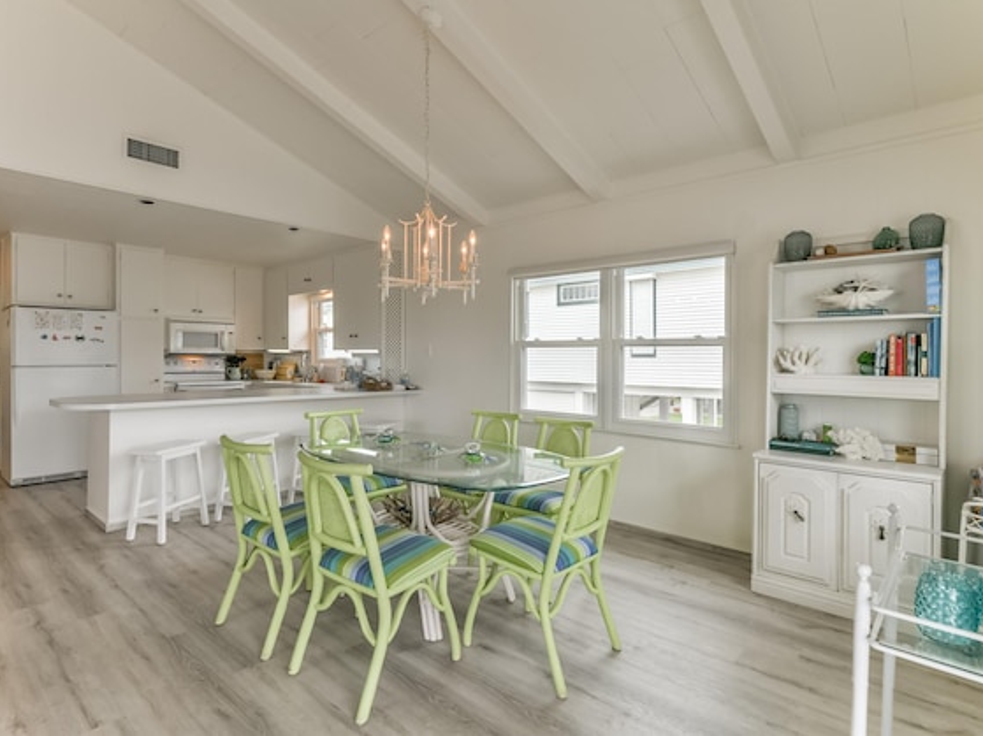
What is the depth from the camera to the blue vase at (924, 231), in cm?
267.6
